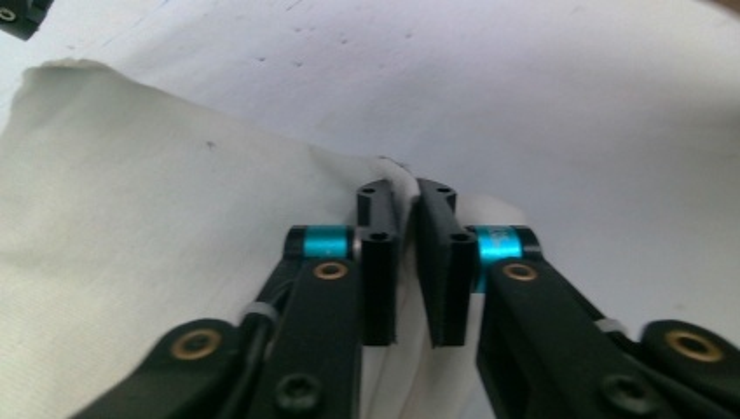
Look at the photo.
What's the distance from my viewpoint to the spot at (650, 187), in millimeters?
Around 161 millimeters.
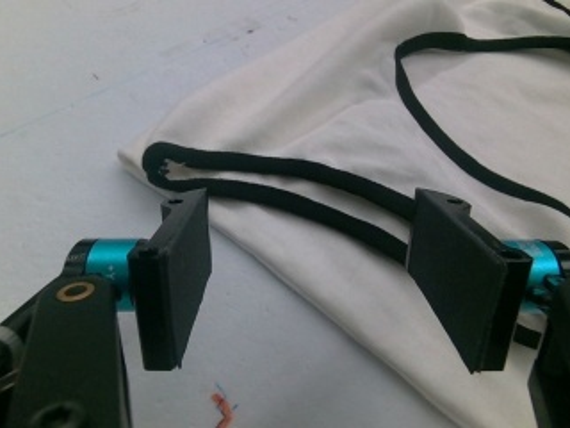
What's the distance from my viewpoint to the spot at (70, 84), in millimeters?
Around 193 millimeters.
